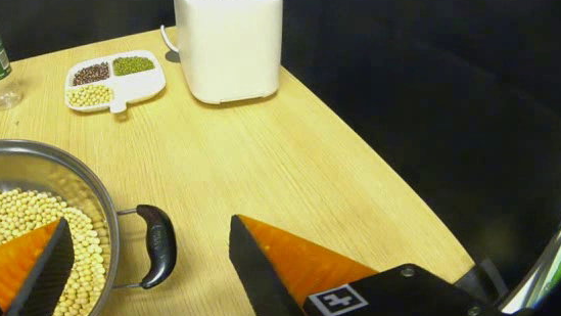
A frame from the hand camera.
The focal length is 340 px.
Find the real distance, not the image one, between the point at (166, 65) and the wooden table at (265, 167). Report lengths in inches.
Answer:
~11.2 inches
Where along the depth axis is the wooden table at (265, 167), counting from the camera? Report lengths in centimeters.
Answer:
~36.0 centimeters
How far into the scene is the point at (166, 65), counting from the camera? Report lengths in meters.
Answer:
~0.498 meters
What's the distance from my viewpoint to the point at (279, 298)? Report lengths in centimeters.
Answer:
~10.3 centimeters
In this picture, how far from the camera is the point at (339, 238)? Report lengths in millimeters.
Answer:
~301 millimeters
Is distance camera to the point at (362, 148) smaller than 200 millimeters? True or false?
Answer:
false
